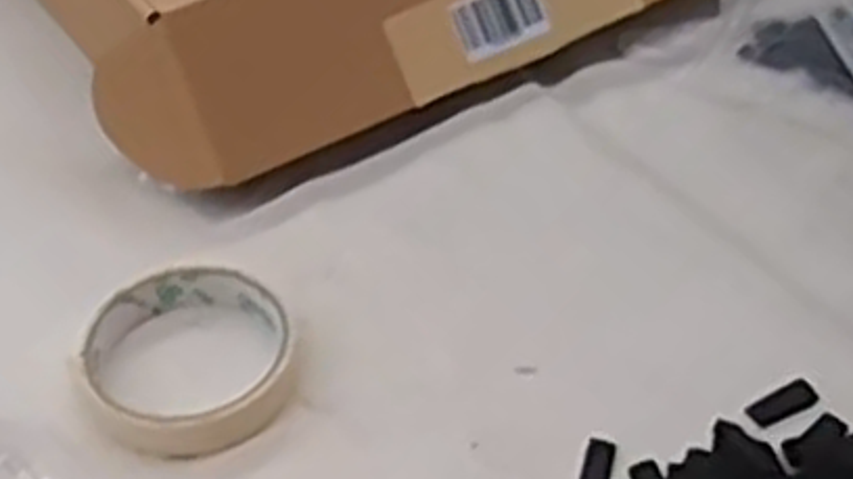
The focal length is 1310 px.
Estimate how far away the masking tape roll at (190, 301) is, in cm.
51.9
